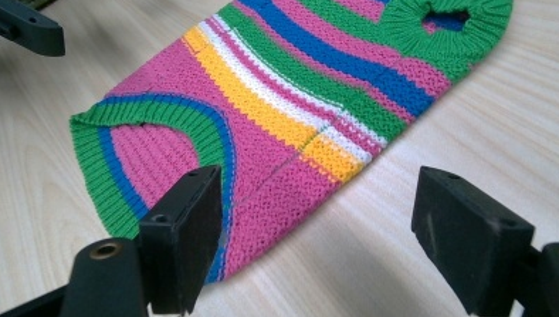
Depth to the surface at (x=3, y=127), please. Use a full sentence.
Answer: The distance from the camera to the surface at (x=3, y=127) is 23.9 cm.
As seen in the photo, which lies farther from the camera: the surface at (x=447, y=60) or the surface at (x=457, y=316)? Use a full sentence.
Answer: Depth comparison of the surface at (x=447, y=60) and the surface at (x=457, y=316): the farther is the surface at (x=447, y=60).
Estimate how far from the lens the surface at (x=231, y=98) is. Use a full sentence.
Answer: From where the picture was taken, the surface at (x=231, y=98) is about 18.7 cm away.
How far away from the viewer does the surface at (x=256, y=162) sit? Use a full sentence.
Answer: The surface at (x=256, y=162) has a depth from the camera of 16.1 cm.
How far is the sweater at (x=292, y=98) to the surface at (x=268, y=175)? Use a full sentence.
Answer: The estimated distance from the surface at (x=268, y=175) to the sweater at (x=292, y=98) is 4.9 cm.
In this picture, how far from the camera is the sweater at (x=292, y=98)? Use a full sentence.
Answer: From the viewpoint of this photo, the sweater at (x=292, y=98) is 17.6 cm away.
